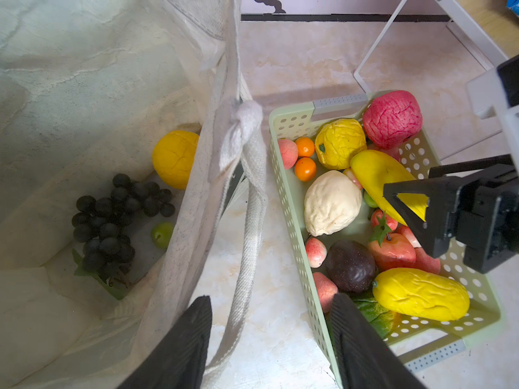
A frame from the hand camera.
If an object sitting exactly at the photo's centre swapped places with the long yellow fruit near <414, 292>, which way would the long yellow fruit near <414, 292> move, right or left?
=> left
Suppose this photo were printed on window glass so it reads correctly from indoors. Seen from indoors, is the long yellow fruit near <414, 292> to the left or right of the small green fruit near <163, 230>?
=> right
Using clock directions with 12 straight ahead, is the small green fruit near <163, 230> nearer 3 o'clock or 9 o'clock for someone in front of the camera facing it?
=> 3 o'clock
